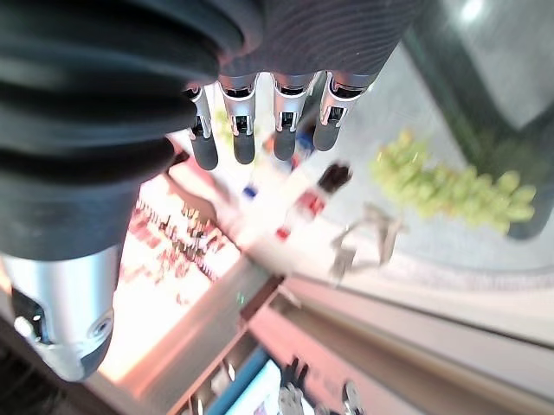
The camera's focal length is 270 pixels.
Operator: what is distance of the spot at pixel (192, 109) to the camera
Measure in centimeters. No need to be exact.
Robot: about 6 centimetres
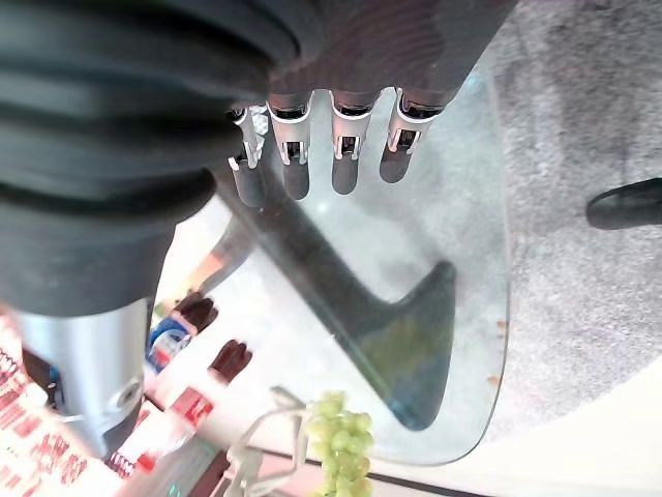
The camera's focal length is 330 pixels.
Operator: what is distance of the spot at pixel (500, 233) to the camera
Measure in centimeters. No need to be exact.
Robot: about 26 centimetres
